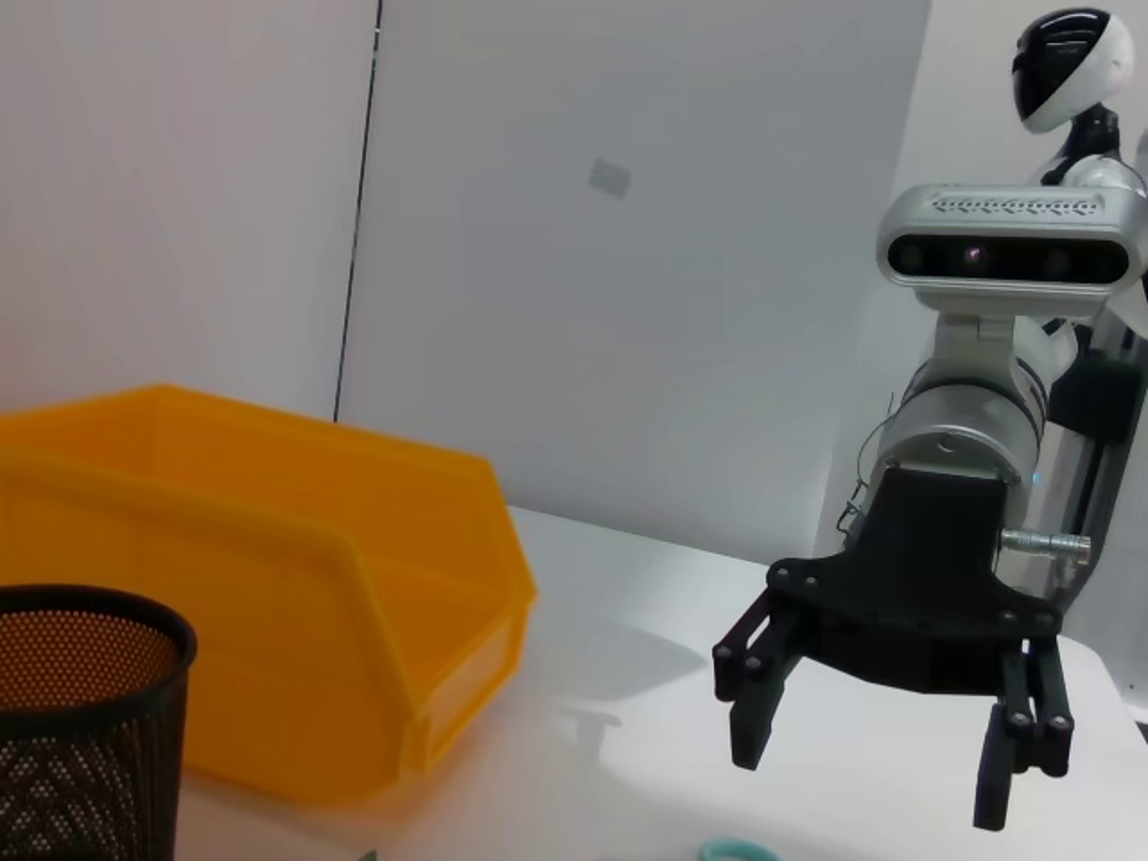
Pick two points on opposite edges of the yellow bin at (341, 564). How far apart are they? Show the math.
Actual size ≈ 17.3 cm
Opposite edges: (205, 772), (289, 414)
Size in the image = sqrt((289 - 205)^2 + (772 - 414)^2) = 368 px
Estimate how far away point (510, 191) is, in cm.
84.0
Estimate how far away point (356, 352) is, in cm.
89.2
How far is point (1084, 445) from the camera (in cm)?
197.6
